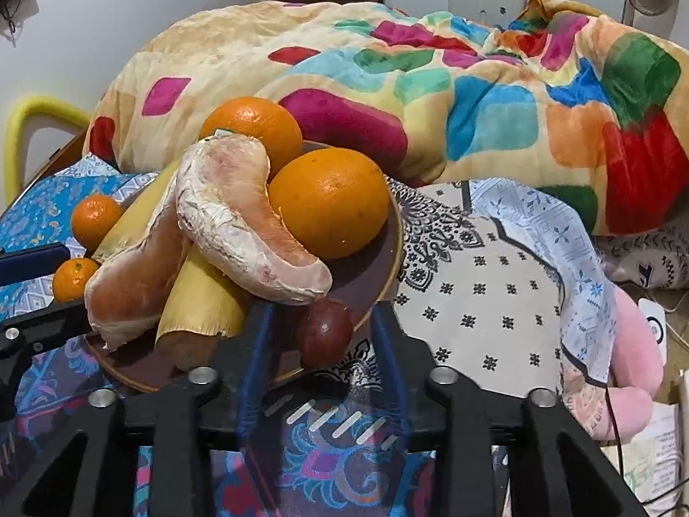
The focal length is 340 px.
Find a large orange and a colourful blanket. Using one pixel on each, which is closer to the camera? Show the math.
Large orange: pixel (330, 196), depth: about 14.7 cm
Colourful blanket: pixel (587, 109), depth: about 31.3 cm
Depths: 14.7 < 31.3
Answer: large orange
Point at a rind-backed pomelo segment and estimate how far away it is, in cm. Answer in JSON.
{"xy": [223, 208], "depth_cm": 12.6}
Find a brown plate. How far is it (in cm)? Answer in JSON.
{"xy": [364, 278], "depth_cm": 15.5}
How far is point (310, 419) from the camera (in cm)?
12.3
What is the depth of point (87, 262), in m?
0.15
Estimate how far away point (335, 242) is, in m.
0.15
